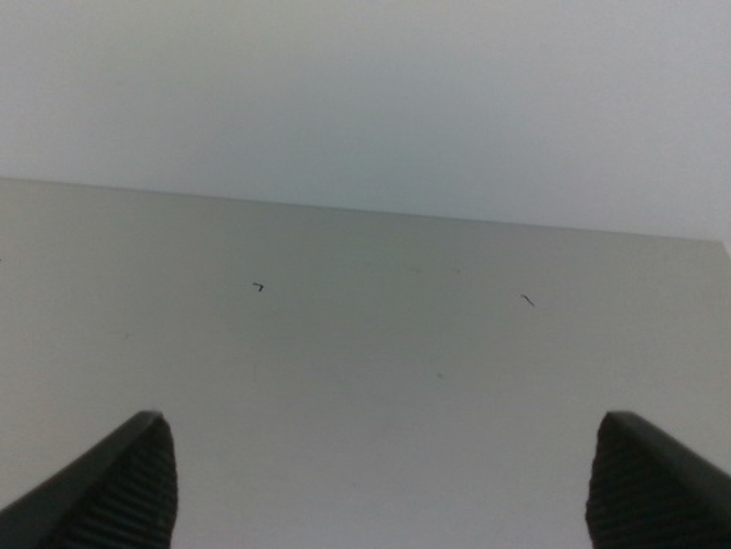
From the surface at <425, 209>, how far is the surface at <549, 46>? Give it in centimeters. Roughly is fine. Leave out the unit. 18
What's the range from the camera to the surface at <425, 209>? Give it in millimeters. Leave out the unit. 648
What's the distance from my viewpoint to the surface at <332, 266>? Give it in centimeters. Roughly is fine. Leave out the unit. 55
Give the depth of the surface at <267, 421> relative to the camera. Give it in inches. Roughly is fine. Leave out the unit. 16
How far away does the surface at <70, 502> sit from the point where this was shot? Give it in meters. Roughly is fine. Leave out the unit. 0.08
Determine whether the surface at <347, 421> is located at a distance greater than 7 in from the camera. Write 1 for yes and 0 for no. 1
